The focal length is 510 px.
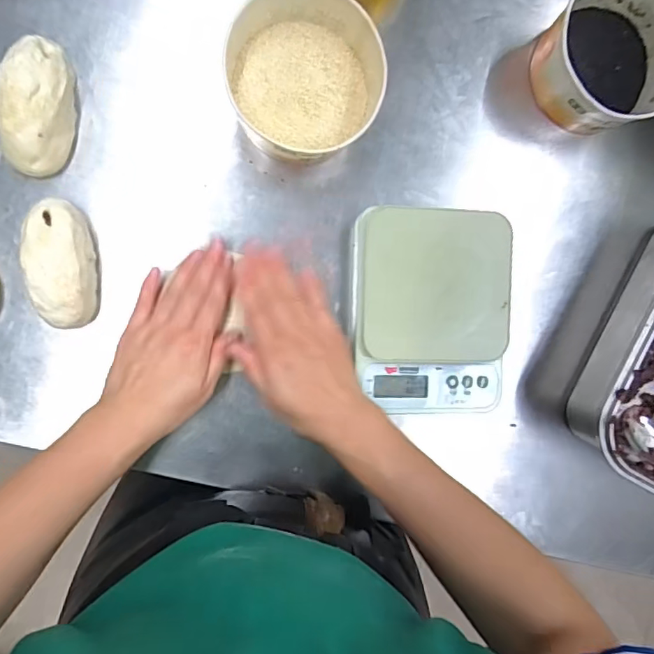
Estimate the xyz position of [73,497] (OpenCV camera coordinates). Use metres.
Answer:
(-0.178, 0.120, 0.360)

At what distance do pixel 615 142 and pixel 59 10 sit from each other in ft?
1.78

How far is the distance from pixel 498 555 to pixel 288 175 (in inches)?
14.52

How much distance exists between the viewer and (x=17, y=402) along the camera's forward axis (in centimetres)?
45.1

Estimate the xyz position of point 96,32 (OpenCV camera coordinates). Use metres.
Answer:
(-0.203, -0.259, 0.457)

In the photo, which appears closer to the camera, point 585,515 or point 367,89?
point 367,89

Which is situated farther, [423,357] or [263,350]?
[423,357]

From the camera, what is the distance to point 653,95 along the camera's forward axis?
19.63 inches

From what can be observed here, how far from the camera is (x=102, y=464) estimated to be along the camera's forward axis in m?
0.38

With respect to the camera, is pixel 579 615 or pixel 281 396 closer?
pixel 579 615

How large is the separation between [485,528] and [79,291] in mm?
367

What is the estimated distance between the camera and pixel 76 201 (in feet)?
1.49

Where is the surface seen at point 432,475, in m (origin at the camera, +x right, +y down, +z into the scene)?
(0.082, 0.115, 0.392)

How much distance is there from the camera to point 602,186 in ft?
1.74

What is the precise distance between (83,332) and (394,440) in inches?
11.57

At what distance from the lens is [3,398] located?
450 millimetres

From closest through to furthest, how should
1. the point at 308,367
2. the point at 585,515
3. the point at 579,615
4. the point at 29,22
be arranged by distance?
the point at 579,615 < the point at 308,367 < the point at 29,22 < the point at 585,515

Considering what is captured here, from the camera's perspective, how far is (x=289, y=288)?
433 millimetres

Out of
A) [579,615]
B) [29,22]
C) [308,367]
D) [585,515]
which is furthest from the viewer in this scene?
[585,515]

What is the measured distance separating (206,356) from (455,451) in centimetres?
29.0

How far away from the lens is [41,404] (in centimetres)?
45.8

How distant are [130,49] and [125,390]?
0.31 meters

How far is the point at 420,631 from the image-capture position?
275 millimetres
